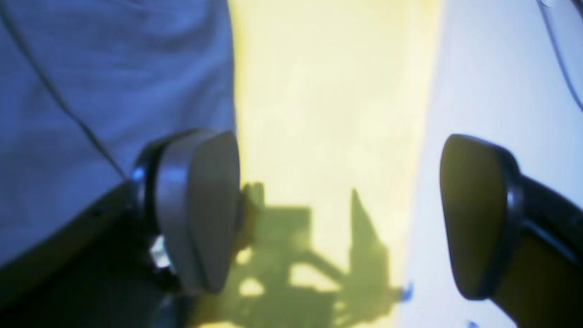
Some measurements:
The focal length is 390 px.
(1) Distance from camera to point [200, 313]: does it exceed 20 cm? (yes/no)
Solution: Yes.
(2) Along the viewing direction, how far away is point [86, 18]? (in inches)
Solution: Its depth is about 10.0 in.
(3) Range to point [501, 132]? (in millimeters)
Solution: Somewhere near 393 mm.
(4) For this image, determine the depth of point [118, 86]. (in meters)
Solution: It's roughly 0.258 m from the lens.
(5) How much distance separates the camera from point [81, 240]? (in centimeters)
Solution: About 7.2 cm.
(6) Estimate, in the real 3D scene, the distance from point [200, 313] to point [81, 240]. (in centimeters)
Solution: About 21.8 cm, straight-line.
